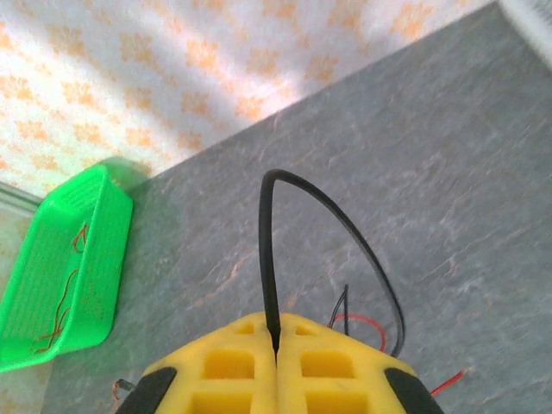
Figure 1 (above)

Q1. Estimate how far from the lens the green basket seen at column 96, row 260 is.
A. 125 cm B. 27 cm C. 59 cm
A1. C

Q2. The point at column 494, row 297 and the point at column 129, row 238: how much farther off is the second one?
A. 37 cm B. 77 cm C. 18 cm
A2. A

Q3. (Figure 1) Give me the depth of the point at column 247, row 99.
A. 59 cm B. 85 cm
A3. A

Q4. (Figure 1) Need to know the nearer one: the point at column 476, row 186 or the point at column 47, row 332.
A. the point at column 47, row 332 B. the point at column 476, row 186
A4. B

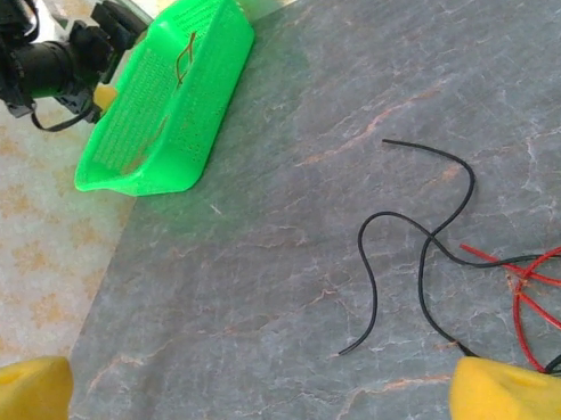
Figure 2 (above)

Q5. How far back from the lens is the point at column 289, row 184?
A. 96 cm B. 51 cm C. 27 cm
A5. B

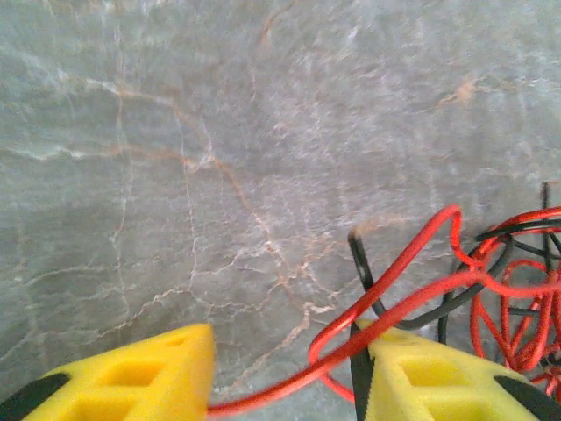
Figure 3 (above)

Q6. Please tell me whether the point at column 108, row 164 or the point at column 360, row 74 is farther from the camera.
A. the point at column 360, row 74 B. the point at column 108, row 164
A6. A

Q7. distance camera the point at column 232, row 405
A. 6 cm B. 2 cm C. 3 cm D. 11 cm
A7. D

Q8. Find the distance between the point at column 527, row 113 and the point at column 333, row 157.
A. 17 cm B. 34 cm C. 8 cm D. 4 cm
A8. A

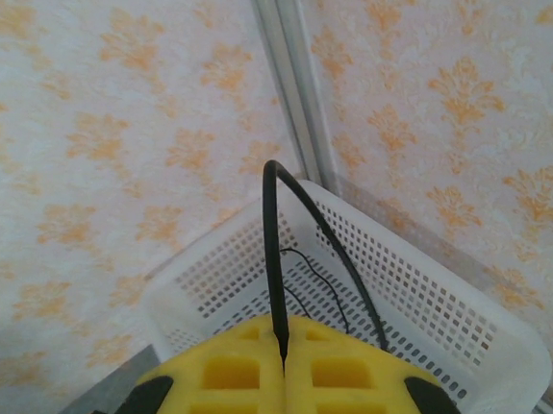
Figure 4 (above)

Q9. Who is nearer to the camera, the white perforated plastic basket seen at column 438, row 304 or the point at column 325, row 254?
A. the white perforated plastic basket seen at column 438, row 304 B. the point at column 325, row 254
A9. A

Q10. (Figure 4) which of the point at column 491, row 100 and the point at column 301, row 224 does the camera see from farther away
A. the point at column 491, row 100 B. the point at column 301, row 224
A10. B

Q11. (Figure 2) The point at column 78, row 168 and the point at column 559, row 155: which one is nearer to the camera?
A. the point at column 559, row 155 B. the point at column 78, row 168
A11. A

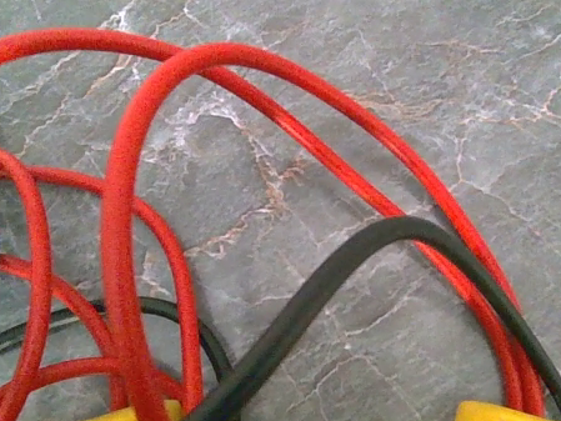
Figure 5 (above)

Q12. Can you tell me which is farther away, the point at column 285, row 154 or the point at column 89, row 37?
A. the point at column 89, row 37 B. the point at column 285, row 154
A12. B

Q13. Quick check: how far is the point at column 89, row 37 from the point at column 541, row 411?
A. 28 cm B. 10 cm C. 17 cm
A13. B

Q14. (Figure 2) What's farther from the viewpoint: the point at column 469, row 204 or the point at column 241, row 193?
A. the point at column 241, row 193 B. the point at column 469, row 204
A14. A

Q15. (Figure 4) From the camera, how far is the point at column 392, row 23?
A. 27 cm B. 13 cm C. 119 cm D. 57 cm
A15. A

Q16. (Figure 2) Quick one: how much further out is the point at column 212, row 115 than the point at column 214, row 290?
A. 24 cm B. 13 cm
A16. B

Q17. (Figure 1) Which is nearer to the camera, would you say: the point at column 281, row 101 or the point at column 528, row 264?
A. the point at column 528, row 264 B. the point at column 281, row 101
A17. A

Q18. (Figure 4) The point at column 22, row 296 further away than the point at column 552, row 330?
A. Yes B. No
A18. A

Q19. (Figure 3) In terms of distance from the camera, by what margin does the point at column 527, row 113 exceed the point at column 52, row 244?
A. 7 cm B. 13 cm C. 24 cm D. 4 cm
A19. B

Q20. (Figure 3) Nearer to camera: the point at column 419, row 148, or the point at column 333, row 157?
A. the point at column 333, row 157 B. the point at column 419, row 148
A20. A

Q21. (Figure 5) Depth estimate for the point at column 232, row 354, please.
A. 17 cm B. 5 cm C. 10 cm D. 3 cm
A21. C

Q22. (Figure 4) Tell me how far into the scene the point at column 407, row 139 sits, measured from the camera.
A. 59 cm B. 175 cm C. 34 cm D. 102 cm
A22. C

